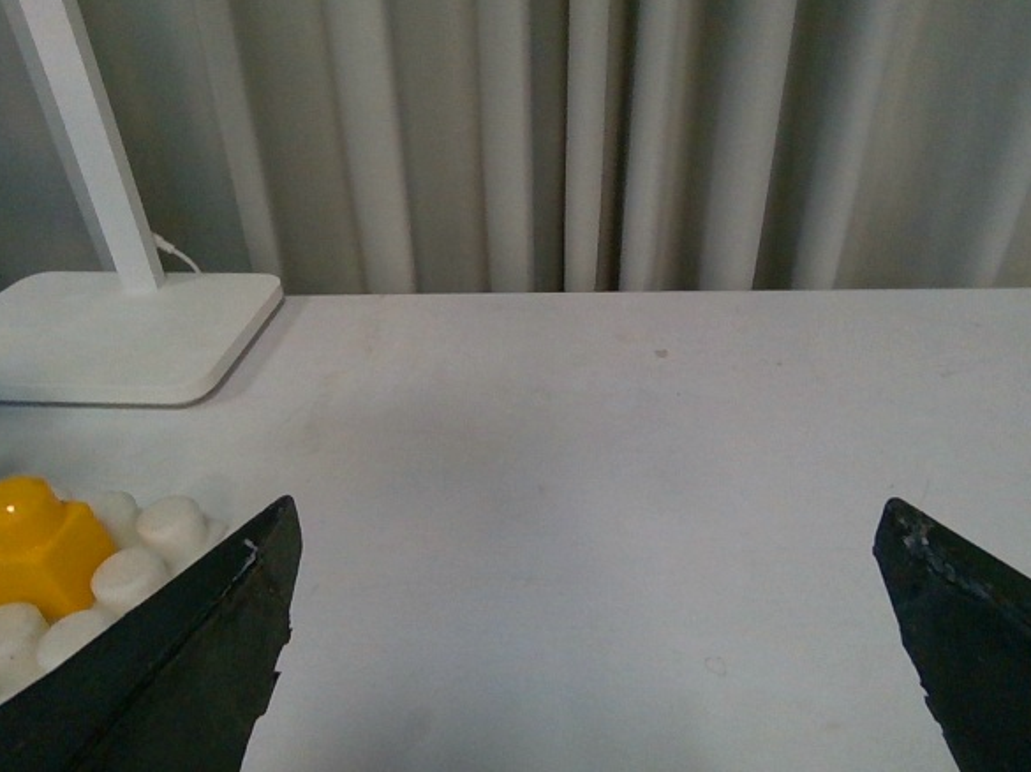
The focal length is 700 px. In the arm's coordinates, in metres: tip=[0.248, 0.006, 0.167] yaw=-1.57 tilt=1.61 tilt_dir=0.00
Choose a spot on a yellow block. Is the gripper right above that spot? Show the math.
Yellow block: at (32, 547)
Going straight down, the gripper lands: below the image
Gap right in the image ≈ -0.189 m
Gap up in the image ≈ 0.114 m
Image right, in the arm's axes = (cos(yaw), sin(yaw)) = (cos(-1.57), sin(-1.57)) = (0.001, -1.000)
Image up, in the arm's axes = (-sin(yaw), cos(yaw)) = (1.000, 0.001)
Move = gap right × image right + gap up × image up = -0.189 × (0.001, -1.000) + 0.114 × (1.000, 0.001) = (0.114, 0.189) m
New position = tip + move = (0.248, 0.006) + (0.114, 0.189) = (0.362, 0.195) m
Length of the move = √(0.114² + 0.189²) = 0.221 m
Lined up (within 0.02 m)? 0.221 ≥ 0.02, so no
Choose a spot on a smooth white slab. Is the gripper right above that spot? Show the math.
Smooth white slab: at (593, 512)
Going straight down, the gripper lands: below the image
Gap right in the image ≈ 0.023 m
Gap up in the image ≈ 0.187 m
Image right, in the arm's axes = (cos(yaw), sin(yaw)) = (cos(-1.57), sin(-1.57)) = (0.001, -1.000)
Image up, in the arm's axes = (-sin(yaw), cos(yaw)) = (1.000, 0.001)
Move = gap right × image right + gap up × image up = 0.023 × (0.001, -1.000) + 0.187 × (1.000, 0.001) = (0.187, -0.023) m
New position = tip + move = (0.248, 0.006) + (0.187, -0.023) = (0.435, -0.017) m
Length of the move = √(0.187² + (-0.023)²) = 0.188 m
Lined up (within 0.02 m)? 0.188 ≥ 0.02, so no
